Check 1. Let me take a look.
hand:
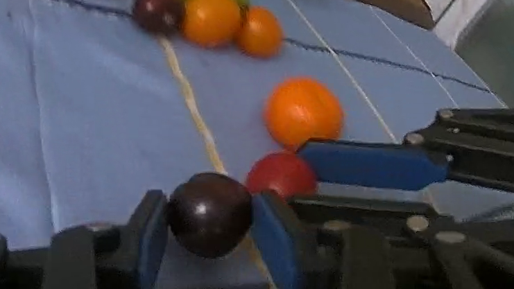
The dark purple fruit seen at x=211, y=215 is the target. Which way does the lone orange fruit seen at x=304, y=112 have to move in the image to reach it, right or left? left
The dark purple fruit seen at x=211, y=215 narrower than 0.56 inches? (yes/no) no
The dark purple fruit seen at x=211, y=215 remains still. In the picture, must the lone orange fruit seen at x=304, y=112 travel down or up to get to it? down
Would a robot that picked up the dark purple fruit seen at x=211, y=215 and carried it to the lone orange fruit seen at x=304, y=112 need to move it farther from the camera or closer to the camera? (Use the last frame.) farther
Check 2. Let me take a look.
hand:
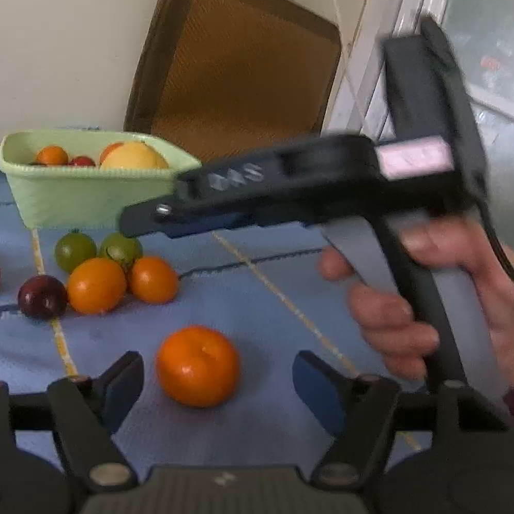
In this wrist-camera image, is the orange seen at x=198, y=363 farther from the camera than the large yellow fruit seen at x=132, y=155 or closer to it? closer
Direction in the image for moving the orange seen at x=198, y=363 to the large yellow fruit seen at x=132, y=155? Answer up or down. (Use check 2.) up
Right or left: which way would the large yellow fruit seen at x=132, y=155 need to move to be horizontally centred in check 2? right
